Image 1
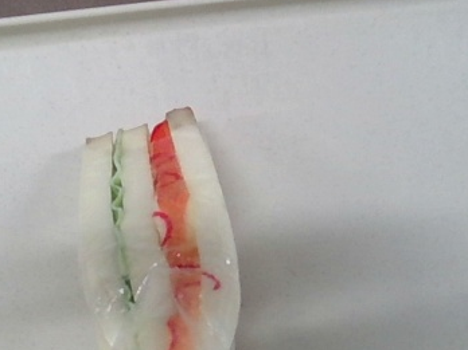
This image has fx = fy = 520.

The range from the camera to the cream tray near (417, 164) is 257 mm.
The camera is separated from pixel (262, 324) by 244 mm.
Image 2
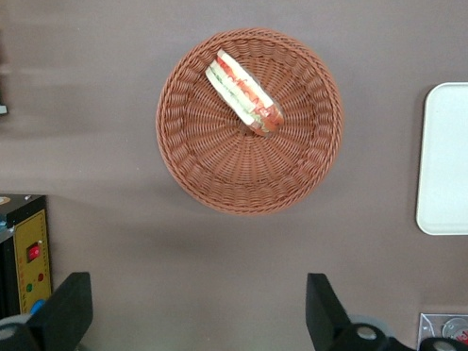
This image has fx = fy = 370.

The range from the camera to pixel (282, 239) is 671 mm.
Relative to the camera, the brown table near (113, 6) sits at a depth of 588 mm.
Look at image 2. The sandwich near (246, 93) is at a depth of 511 mm.
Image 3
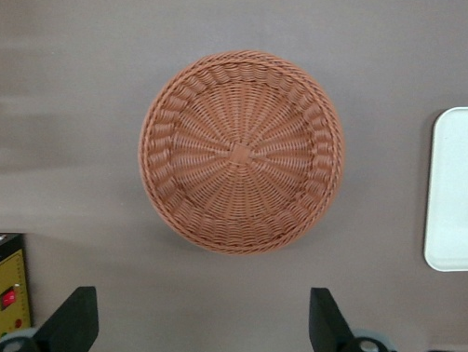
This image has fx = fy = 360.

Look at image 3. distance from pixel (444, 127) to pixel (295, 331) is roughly 413 mm
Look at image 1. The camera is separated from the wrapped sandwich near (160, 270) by 151 mm.
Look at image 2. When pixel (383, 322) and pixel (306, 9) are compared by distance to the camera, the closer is pixel (306, 9).
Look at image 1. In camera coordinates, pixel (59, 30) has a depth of 227 mm.
